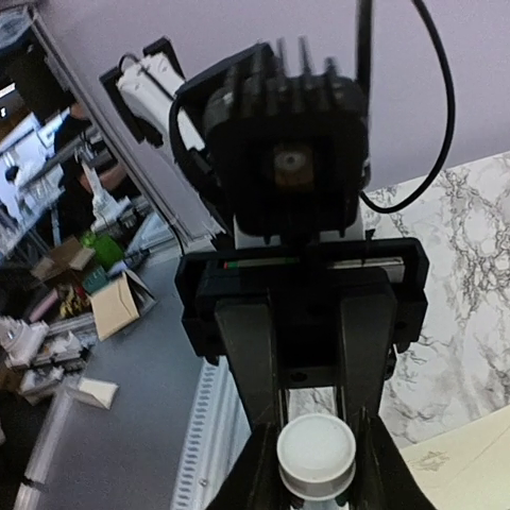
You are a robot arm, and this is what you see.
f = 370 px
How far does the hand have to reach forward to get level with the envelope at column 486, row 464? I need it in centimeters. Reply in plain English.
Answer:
The approach-axis offset between the TCP and the envelope at column 486, row 464 is 11.4 cm.
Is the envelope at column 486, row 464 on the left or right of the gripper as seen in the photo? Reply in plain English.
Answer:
The envelope at column 486, row 464 is positioned to the gripper's right.
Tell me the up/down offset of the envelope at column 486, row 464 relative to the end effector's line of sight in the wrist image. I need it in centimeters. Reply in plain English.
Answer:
The up/down offset of the envelope at column 486, row 464 from the tool axis, in the gripper's own frame, is 24.2 cm down.
